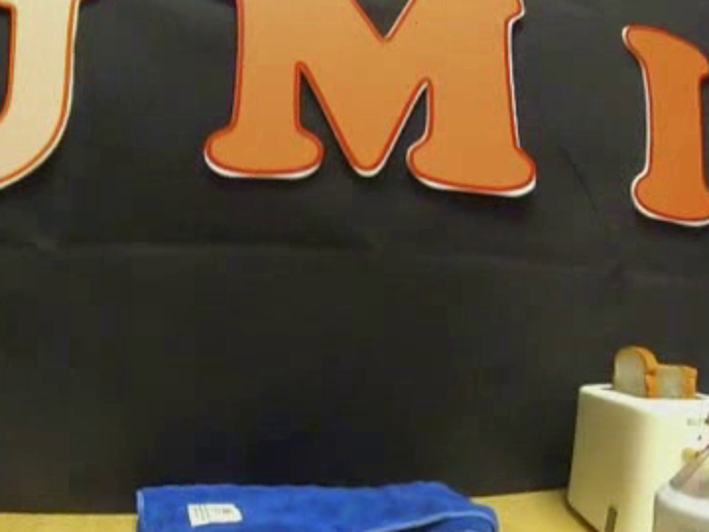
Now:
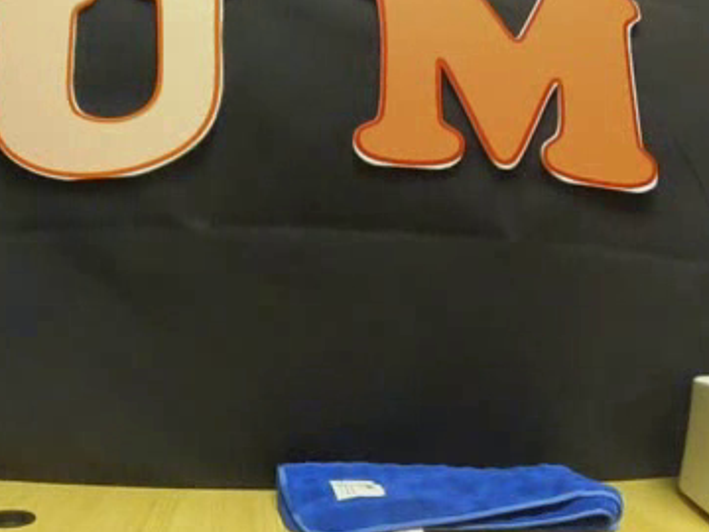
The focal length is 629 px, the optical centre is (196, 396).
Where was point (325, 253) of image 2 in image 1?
[175, 269]
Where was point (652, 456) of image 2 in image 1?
[539, 468]
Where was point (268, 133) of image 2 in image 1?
[121, 145]
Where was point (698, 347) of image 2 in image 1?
[583, 356]
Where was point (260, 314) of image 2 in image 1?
[109, 333]
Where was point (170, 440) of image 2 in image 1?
[24, 465]
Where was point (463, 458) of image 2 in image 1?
[333, 477]
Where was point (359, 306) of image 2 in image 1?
[211, 323]
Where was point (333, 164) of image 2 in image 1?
[188, 176]
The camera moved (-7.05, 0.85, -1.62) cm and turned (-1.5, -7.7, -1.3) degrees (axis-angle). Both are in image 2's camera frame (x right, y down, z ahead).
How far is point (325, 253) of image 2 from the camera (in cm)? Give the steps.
Match in image 1: (175, 269)
Lens distortion: too large to triangulate
Depth by eye ≈ 64.0 cm
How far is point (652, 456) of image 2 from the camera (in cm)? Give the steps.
Match in image 1: (539, 468)
Lens distortion: too large to triangulate
Depth by eye ≈ 63.8 cm
